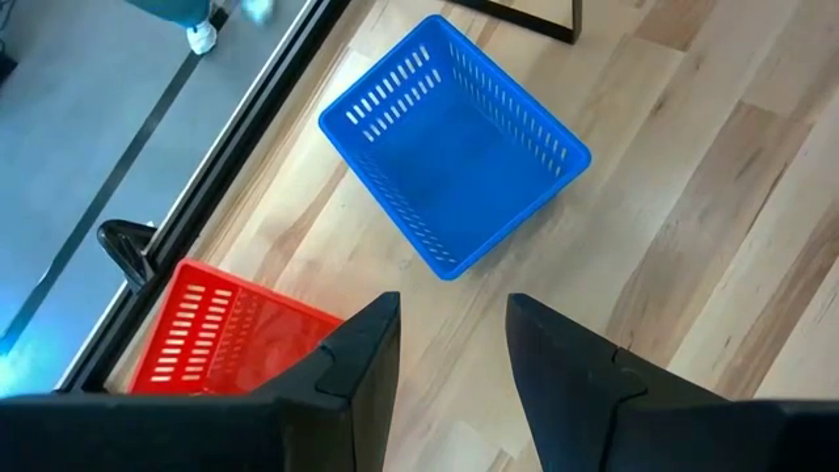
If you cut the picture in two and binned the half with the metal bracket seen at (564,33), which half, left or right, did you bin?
right
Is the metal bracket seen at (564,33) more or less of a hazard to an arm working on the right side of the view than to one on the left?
more
